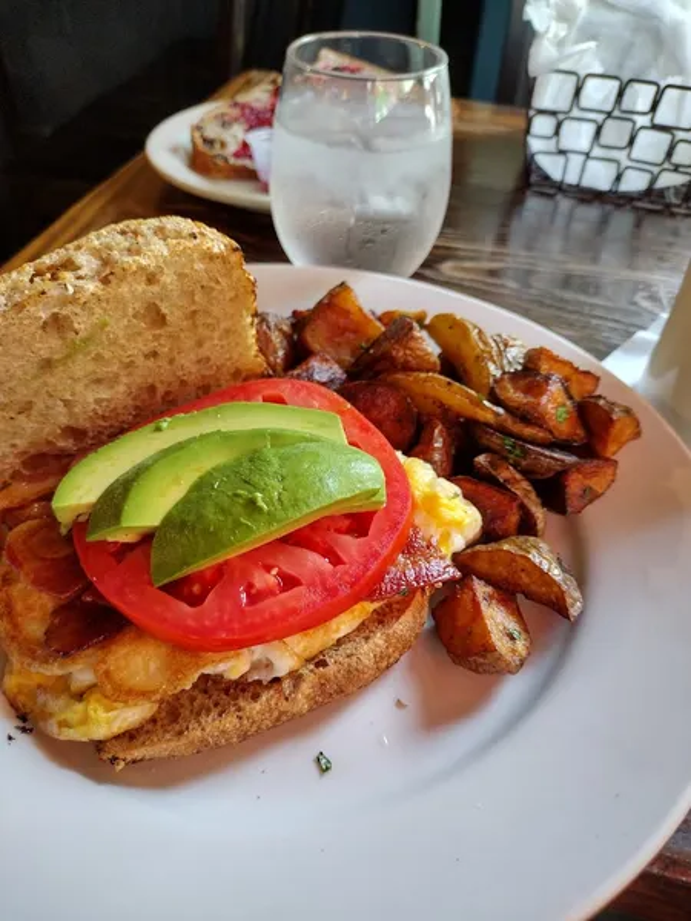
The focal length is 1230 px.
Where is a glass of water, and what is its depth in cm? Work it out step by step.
Location: (363, 149)
Endpoints: (353, 266), (369, 33)
Apparent size = √((369 − 353)² + (266 − 33)²) = 234 px
Real size ≈ 9.0 cm
Distance from the camera = focal length × real size / apparent size = 1230 × 9.0 / 234 = 47.3 cm
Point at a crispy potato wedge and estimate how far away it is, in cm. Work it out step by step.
Location: (462, 404)
Endpoints: (386, 375), (553, 439)
Apparent size = √((553 − 386)² + (439 − 375)²) = 179 px
Real size ≈ 5.9 cm
Distance from the camera = focal length × real size / apparent size = 1230 × 5.9 / 179 = 40.5 cm
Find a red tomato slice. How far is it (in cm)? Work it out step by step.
Location: (274, 567)
Endpoints: (135, 622), (406, 478)
Apparent size = √((406 − 135)² + (622 − 478)²) = 307 px
Real size ≈ 8.3 cm
Distance from the camera = focal length × real size / apparent size = 1230 × 8.3 / 307 = 33.3 cm
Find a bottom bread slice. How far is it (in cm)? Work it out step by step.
Location: (272, 699)
Endpoints: (106, 760), (423, 625)
Apparent size = √((423 − 106)² + (760 − 625)²) = 345 px
Real size ≈ 9.7 cm
Distance from the camera = focal length × real size / apparent size = 1230 × 9.7 / 345 = 34.6 cm
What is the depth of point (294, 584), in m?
0.335
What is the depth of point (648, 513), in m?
0.396
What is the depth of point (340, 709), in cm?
35.9
